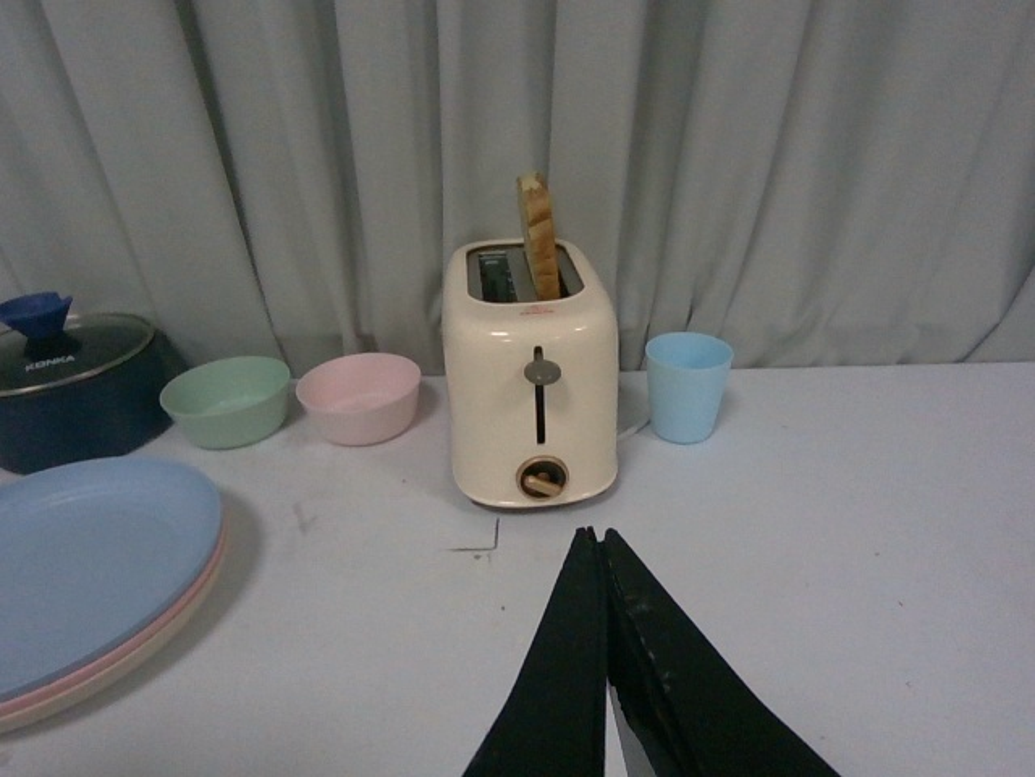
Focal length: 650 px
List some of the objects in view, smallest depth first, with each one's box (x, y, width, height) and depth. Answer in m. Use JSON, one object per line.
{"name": "cream toaster", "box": [443, 240, 175, 268], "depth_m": 0.426}
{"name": "blue plate", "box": [0, 458, 222, 245], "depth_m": 0.474}
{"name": "bread slice", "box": [518, 172, 43, 129], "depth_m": 0.481}
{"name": "blue cup", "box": [645, 332, 88, 112], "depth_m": 0.546}
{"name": "dark blue pot", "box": [0, 314, 186, 160], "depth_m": 0.558}
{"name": "gray curtain", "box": [0, 0, 1035, 374], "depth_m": 0.587}
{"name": "glass pot lid", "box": [0, 314, 155, 84], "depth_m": 0.589}
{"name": "green bowl", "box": [160, 356, 131, 92], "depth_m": 0.665}
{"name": "pink bowl", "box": [296, 353, 124, 92], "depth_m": 0.670}

